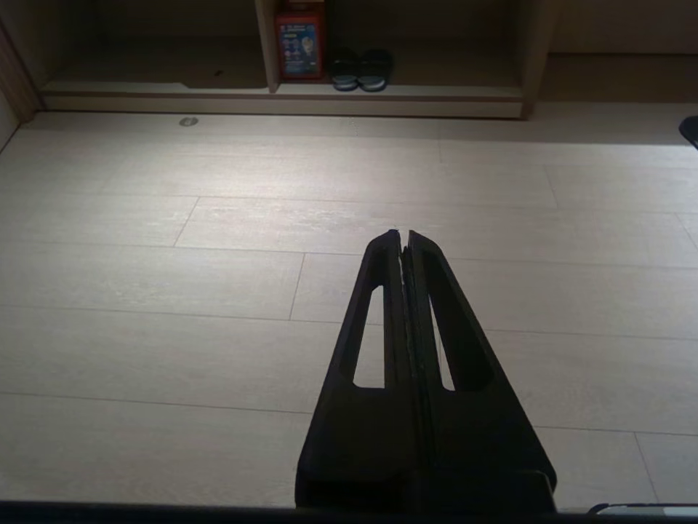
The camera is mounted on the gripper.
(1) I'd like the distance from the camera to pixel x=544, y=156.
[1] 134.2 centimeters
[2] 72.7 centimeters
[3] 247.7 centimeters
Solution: 1
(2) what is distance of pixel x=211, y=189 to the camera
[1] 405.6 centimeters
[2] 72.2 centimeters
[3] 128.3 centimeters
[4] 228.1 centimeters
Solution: 3
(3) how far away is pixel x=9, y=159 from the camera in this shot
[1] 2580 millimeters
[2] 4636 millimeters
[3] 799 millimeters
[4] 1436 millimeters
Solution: 4
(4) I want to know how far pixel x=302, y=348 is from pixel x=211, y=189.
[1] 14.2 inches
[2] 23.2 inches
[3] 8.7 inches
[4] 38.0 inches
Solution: 2
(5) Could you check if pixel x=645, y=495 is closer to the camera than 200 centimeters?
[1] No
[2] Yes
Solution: 2
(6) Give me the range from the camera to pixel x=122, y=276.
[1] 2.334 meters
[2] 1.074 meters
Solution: 2
